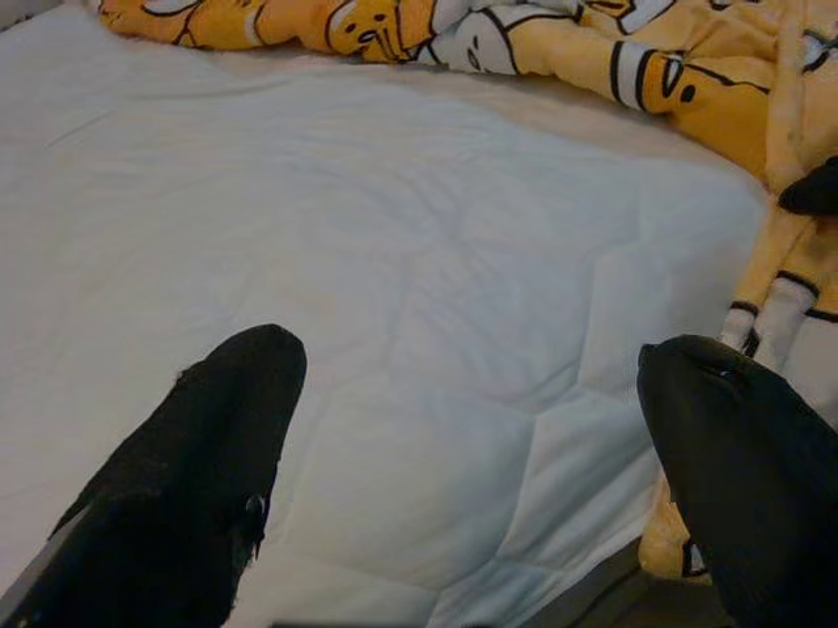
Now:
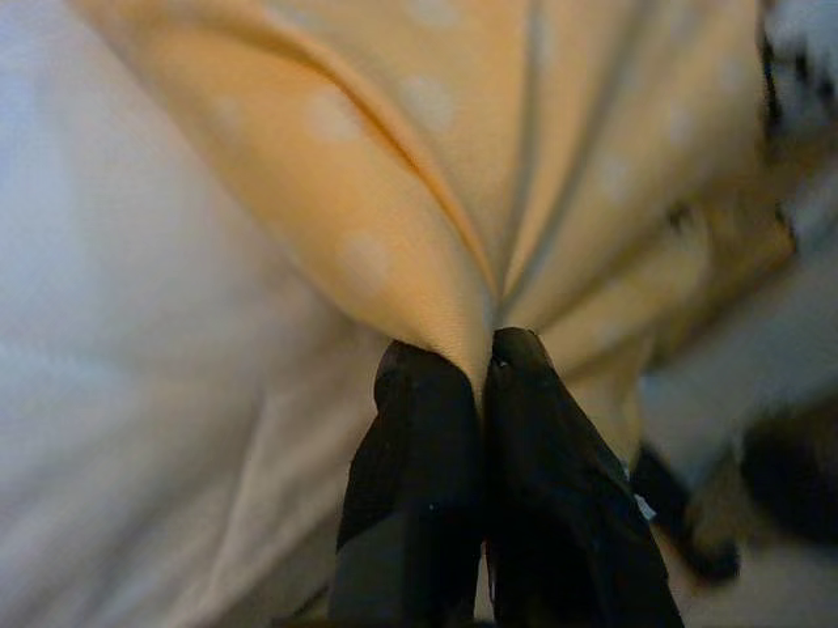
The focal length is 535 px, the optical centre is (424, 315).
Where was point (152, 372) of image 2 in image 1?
[385, 577]
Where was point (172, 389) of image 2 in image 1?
[394, 587]
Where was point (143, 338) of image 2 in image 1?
[382, 556]
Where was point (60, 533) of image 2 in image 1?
out of view
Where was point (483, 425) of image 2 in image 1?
on the gripper
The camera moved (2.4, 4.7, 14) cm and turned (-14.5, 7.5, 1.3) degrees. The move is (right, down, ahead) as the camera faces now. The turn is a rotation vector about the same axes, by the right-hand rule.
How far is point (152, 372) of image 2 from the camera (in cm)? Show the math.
In image 1: (385, 577)
Lens distortion: small
Corrected for the turn = (385, 577) rotated by (14.5, -7.5, -1.3) degrees = (324, 429)
Disparity in x = 324 - 152 = 172 px
Pixels from centre = 324 - 424 = -100 px
Depth = (focal length * move right - pixels from centre * move ahead) / disparity = (535 * 2.4 - (-100) * 14) / 172 = (1284 - (-1400)) / 172 = 2684 / 172 = 15.6 cm
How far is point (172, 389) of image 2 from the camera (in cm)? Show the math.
In image 1: (394, 587)
Lens distortion: small
Corrected for the turn = (394, 587) rotated by (14.5, -7.5, -1.3) degrees = (333, 437)
Disparity in x = 333 - 172 = 161 px
Pixels from centre = 333 - 424 = -91 px
Depth = (focal length * move right - pixels from centre * move ahead) / disparity = (535 * 2.4 - (-91) * 14) / 161 = (1284 - (-1274)) / 161 = 2558 / 161 = 15.9 cm
